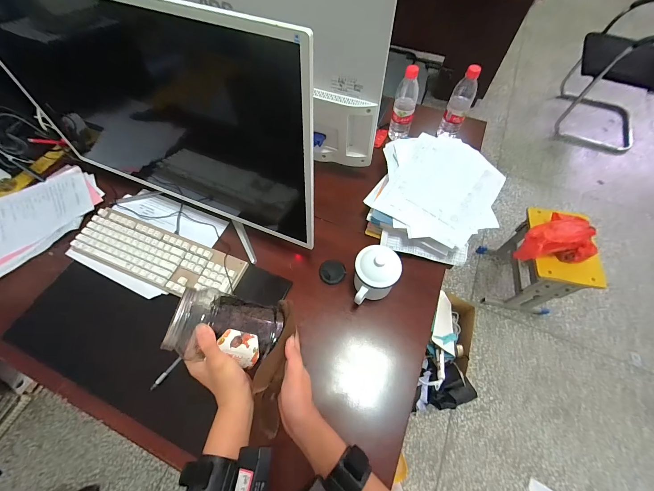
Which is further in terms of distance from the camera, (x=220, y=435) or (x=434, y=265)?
(x=434, y=265)

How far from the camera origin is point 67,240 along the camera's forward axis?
2.317 feet

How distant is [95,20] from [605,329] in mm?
2563

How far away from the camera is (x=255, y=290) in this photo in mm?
651

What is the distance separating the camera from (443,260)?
2.226 ft

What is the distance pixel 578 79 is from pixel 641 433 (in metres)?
2.203

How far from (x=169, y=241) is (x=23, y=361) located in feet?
1.209

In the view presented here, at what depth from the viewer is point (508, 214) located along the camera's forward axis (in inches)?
66.62

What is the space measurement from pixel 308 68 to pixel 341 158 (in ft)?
1.449

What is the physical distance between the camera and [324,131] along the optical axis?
27.73 inches

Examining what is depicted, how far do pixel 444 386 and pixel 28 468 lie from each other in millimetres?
1649

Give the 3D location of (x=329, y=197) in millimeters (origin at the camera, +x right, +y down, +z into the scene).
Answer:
(7, -129, 753)

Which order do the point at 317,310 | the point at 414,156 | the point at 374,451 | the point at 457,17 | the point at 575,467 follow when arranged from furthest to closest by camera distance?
the point at 457,17 > the point at 575,467 > the point at 414,156 > the point at 317,310 > the point at 374,451

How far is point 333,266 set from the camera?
68.2 cm

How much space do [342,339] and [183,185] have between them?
2.100ft

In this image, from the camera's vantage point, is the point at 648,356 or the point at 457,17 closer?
the point at 648,356

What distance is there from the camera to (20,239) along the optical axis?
73.1 cm

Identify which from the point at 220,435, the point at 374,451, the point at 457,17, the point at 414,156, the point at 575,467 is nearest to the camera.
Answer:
the point at 220,435

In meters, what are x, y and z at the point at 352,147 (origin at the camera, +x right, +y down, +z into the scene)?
(0.066, -0.258, 0.732)

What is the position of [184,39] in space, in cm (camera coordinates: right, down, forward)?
(-65.2, -94.2, 127.5)

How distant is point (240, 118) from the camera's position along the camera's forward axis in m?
1.504

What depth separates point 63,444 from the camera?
1137 mm

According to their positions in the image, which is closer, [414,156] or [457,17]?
[414,156]
